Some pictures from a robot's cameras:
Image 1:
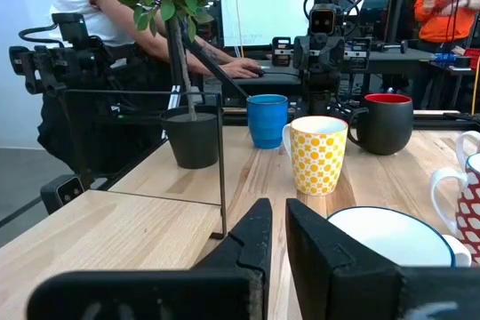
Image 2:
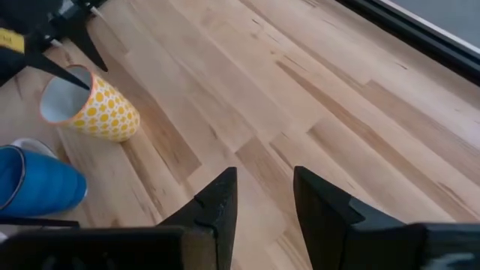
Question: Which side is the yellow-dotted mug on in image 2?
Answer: left

